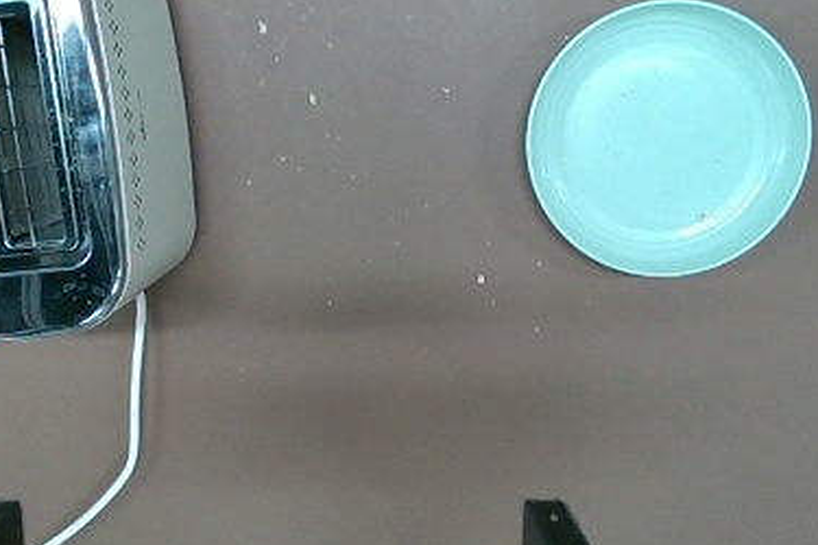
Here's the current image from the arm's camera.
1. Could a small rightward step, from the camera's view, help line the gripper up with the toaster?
no
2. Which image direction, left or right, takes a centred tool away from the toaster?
right
